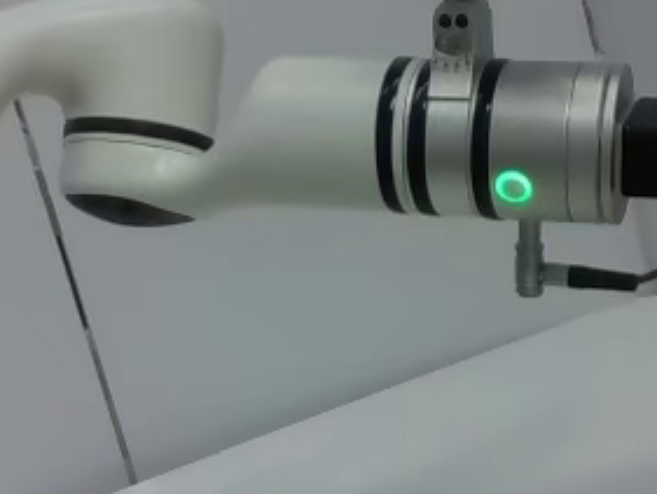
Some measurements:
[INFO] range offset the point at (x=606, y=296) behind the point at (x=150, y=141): 0.507 meters
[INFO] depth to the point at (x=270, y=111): 0.519 meters
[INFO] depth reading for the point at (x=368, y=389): 0.994 meters
